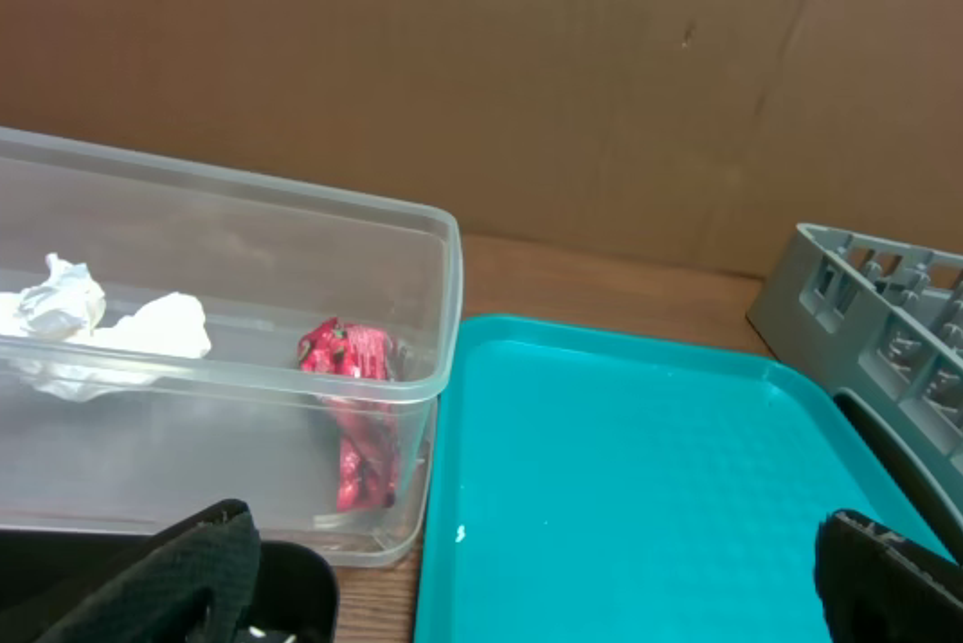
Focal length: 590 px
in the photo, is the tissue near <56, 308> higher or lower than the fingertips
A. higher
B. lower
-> A
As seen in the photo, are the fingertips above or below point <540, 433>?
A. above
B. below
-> B
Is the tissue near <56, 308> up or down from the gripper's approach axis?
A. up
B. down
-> B
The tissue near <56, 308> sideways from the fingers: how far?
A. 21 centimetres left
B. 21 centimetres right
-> A
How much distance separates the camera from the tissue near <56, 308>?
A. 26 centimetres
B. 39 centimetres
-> A
